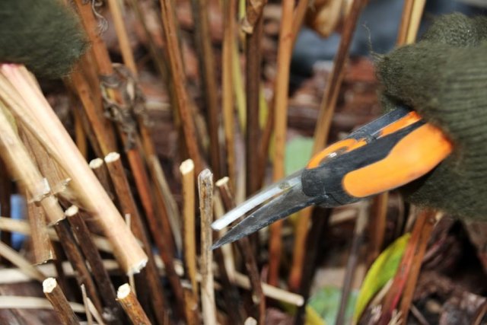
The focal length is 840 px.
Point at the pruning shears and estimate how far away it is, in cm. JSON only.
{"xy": [346, 170], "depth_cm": 36.9}
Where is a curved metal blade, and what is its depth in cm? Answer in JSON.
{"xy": [270, 214], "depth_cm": 39.3}
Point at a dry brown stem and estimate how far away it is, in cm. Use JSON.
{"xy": [189, 223], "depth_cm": 44.4}
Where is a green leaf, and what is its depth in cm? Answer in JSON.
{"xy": [297, 154], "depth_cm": 57.2}
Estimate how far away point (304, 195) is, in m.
0.39
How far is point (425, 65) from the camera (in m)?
0.36
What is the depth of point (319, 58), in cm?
68.5
